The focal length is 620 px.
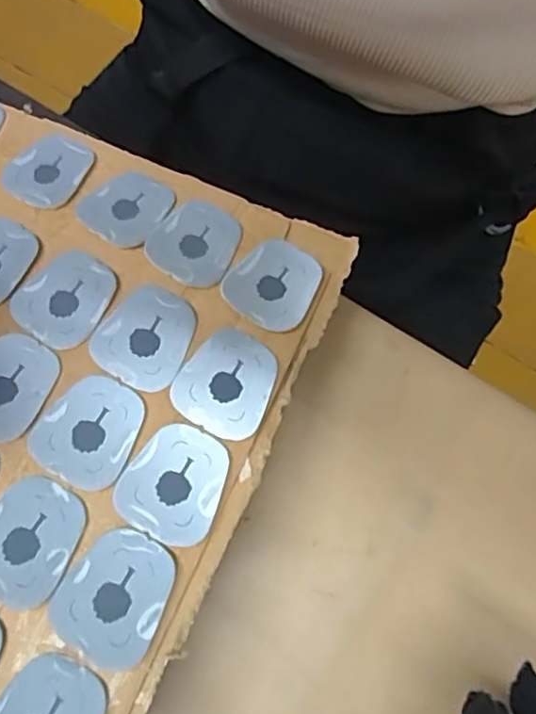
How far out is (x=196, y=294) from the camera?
0.245 meters

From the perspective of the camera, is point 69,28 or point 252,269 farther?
point 69,28

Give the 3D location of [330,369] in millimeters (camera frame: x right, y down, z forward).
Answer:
(27, 5, 278)

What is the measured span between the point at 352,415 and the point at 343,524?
45 millimetres

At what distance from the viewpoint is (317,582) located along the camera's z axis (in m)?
0.252

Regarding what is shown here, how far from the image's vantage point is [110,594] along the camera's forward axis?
19.7cm

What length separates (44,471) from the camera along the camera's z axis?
0.211 meters

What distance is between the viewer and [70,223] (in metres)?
0.254

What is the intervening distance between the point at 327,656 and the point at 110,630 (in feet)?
0.303

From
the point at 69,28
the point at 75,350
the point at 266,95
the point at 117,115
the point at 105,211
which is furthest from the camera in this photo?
the point at 69,28

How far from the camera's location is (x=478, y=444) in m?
0.265

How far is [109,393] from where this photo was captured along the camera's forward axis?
8.78 inches

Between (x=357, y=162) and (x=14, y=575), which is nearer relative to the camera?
(x=14, y=575)

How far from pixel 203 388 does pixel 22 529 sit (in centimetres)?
7.7

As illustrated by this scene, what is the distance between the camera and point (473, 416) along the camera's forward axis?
270 millimetres

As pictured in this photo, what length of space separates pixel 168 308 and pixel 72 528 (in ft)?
0.287

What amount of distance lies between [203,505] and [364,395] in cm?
9.7

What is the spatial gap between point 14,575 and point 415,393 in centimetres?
17.4

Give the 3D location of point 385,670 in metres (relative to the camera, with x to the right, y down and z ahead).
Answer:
(0.044, 0.118, 0.240)

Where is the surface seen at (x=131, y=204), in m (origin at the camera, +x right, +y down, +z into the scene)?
(-0.059, -0.065, 0.260)

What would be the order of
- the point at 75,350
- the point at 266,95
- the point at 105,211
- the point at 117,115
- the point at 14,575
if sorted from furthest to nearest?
1. the point at 117,115
2. the point at 266,95
3. the point at 105,211
4. the point at 75,350
5. the point at 14,575

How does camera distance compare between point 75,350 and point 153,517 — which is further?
point 75,350

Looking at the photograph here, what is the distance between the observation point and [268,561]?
25.4 centimetres
